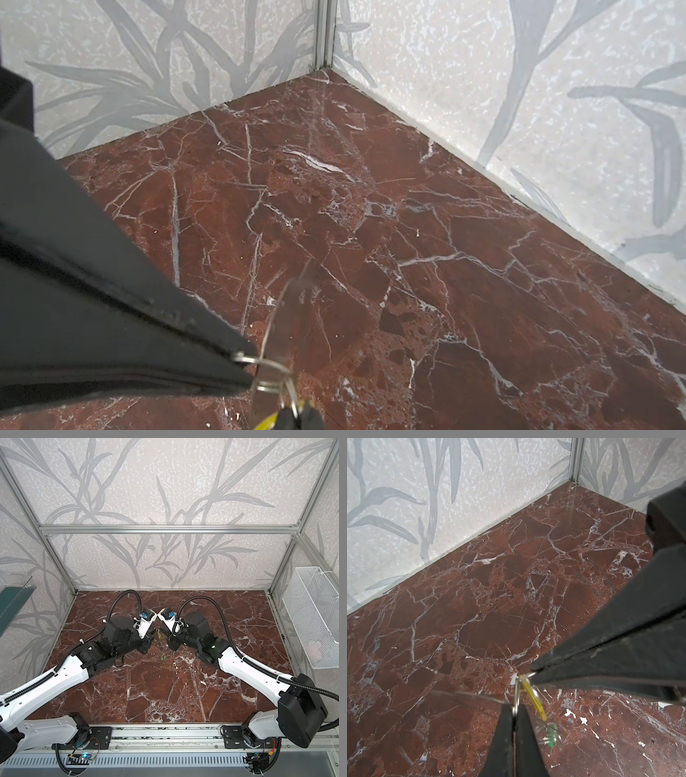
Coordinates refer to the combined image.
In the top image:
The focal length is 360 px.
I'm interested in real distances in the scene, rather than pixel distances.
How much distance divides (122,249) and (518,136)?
56.5 cm

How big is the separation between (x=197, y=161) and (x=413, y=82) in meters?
0.386

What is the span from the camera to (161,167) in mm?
502

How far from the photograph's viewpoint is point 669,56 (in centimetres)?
40.5

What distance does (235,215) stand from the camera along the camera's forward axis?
18.04 inches

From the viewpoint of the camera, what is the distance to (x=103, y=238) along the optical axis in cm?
7.1

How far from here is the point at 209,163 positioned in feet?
1.704

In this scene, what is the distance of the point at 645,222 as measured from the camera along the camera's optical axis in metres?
0.473

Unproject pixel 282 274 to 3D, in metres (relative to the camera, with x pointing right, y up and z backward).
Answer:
(-0.072, -0.065, -0.409)

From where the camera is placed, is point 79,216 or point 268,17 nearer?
point 79,216

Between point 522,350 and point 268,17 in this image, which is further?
point 268,17

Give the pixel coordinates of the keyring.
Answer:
[282,322]

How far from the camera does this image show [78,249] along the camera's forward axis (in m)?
0.066

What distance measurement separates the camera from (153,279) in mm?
78

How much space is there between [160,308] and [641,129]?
0.525 m

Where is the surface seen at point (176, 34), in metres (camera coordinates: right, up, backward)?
(-0.279, 0.279, -0.570)

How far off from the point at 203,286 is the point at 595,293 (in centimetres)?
43.5

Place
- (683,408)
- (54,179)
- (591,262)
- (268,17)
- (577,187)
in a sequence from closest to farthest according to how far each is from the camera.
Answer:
(54,179) < (683,408) < (591,262) < (577,187) < (268,17)
